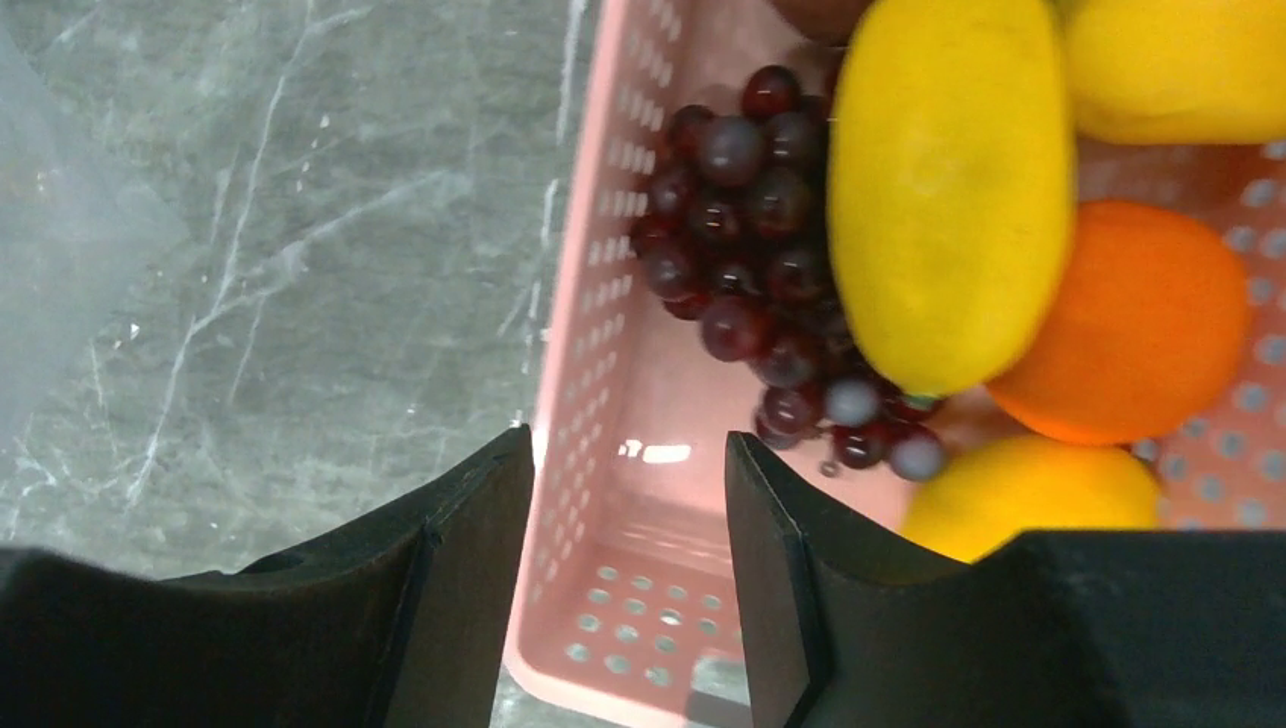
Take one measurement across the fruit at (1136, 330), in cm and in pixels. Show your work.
Physical span: about 7.1 cm
Endpoints: (1078, 444), (1194, 220)
Span in the image = sqrt((1194 - 1078)^2 + (444 - 220)^2) = 252 px
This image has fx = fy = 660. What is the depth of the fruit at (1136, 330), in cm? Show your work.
Depth = focal length * physical span / span in the image = 660 * 7.1 / 252 = 18.6 cm
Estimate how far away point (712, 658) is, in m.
0.238
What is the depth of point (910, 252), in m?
0.158
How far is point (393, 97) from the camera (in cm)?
26.5
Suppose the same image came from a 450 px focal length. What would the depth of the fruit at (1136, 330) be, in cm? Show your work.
Depth = focal length * physical span / span in the image = 450 * 7.1 / 252 = 12.7 cm
